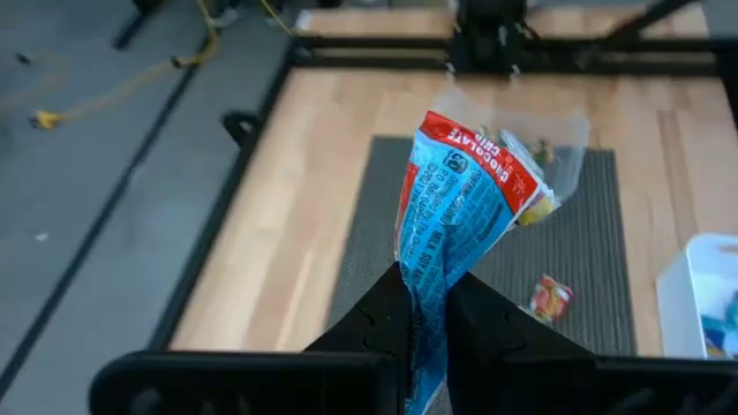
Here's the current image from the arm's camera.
- If you measured from the camera, how much farther would the point at (223, 85) be than the point at (569, 243)?
- 156.4 cm
- What's nearer the camera in this picture, the point at (349, 196) or the point at (39, 25)?
- the point at (349, 196)
- how far between the point at (39, 25) and the point at (569, 243)
- 378.1 cm
- Note to self: check how much farther the point at (510, 88) is from the camera than the point at (420, 334).
- 53.6 cm
